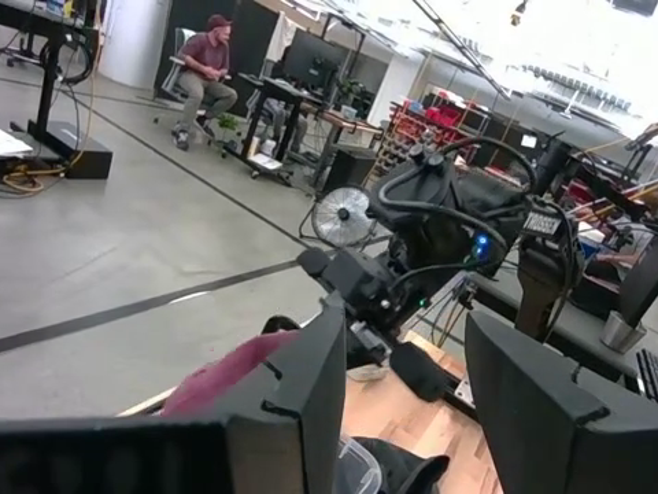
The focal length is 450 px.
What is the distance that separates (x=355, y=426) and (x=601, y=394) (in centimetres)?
70.7

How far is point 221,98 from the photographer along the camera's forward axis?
509.0 cm

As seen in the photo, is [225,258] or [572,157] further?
[225,258]

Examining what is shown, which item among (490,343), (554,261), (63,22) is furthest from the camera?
(63,22)

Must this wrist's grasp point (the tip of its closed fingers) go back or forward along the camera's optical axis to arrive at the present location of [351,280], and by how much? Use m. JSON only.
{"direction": "forward", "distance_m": 0.303}

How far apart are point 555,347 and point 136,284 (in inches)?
84.58

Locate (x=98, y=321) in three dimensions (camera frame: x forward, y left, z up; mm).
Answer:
(2111, 1042, -341)

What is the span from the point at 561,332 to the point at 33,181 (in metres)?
3.351

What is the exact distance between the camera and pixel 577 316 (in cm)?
116.5

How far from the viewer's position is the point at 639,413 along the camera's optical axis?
0.057 meters

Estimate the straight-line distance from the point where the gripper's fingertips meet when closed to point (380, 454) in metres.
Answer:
0.599

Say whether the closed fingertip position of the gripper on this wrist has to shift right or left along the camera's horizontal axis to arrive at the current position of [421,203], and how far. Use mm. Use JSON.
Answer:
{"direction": "right", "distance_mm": 59}

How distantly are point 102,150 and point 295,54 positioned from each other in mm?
2224

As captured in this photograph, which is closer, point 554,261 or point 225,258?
point 554,261

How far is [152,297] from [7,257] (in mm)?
689

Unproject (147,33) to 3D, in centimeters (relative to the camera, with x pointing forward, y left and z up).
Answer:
(555.4, 216.5, 256.4)

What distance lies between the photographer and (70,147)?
3.410m

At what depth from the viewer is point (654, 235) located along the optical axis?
1.137m

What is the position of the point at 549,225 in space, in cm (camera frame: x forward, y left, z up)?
(59.3, -30.8, 3.0)

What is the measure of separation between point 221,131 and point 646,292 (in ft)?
16.177

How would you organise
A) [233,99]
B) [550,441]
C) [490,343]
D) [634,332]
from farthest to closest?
1. [233,99]
2. [634,332]
3. [490,343]
4. [550,441]

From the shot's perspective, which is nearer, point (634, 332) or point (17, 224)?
point (634, 332)

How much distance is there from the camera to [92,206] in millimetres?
3107

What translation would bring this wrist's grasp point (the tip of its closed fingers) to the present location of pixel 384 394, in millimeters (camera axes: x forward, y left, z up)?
(708, -84, -254)

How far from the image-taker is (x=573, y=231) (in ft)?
1.913

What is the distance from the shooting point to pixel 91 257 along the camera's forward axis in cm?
256.6

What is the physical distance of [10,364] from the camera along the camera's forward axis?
173.5 centimetres
